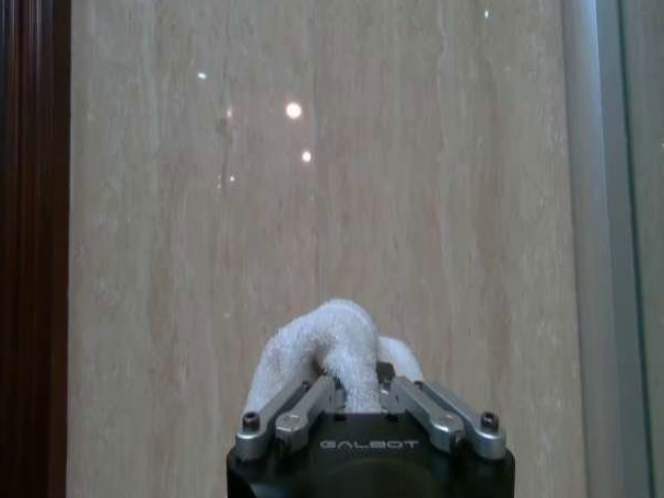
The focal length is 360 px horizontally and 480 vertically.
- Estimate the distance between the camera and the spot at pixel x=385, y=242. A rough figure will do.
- ~351 millimetres
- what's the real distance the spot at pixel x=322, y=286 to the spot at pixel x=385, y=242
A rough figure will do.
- ~70 millimetres
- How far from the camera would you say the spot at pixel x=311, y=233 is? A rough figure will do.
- ~354 millimetres
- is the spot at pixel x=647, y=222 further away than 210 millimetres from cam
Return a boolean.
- true
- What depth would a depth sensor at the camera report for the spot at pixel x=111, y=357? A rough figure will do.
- ~348 millimetres
